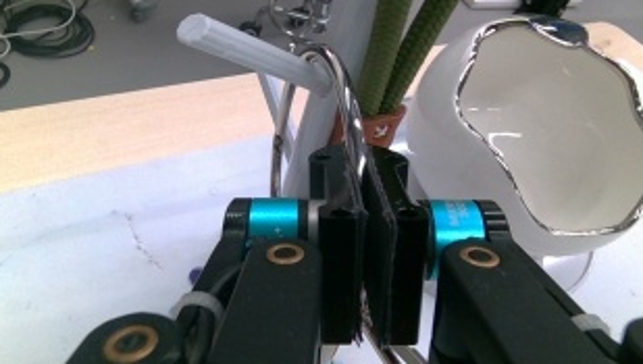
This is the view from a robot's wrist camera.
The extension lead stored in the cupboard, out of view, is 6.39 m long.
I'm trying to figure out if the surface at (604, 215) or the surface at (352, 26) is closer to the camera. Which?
The surface at (352, 26)
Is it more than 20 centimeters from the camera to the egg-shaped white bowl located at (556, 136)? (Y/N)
Y
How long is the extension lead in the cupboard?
The extension lead is 6.39 m long.
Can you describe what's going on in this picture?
A black gripper with bright blue parts is closed on a thin, shiny curved object over a white surface. Beyond it are a large white vessel with a wavy silver rim, green plant-like stems in a small reddish-brown pot and a pale rod. A grey floor with some coiled cables shows at the top left.
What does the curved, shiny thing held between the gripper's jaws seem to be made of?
It seems to be made of shiny metal.
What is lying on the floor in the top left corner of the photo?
It is a bundle of coiled cables.
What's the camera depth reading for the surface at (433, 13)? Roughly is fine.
11 centimeters
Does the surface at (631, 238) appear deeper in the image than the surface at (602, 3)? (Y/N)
N
